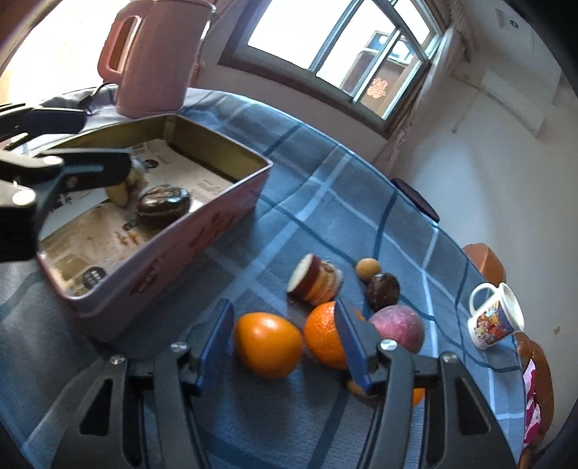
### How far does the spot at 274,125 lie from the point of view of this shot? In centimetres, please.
34.5

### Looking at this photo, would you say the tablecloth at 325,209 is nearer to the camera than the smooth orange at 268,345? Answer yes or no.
No.

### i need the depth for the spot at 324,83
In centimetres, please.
121.7

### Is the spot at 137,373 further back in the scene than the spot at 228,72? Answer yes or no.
No.

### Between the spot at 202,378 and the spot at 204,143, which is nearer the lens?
spot at 202,378

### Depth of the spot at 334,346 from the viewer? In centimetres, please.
11.9

